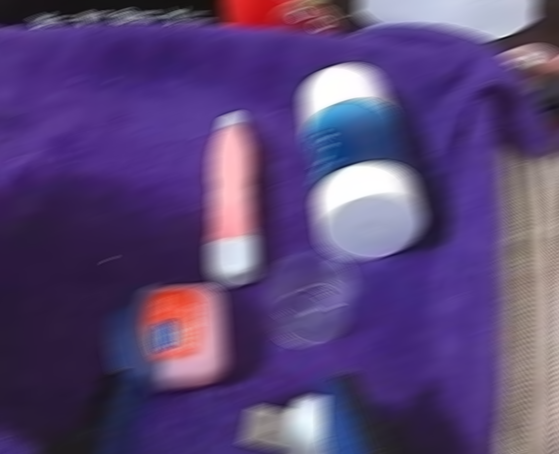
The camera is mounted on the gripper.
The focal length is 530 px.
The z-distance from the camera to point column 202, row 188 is 22 centimetres.
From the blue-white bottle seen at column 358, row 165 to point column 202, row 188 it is 7 centimetres.
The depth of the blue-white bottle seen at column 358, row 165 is 17 centimetres.
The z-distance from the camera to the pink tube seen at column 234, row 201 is 20 centimetres.
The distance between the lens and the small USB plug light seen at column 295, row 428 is 13 centimetres.
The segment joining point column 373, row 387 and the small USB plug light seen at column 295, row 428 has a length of 4 centimetres.
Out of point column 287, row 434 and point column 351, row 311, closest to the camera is point column 287, row 434.
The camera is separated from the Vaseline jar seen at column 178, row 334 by 16 centimetres.
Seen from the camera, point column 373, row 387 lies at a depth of 16 centimetres.
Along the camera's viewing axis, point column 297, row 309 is 18 centimetres out.
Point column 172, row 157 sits 23 centimetres from the camera.
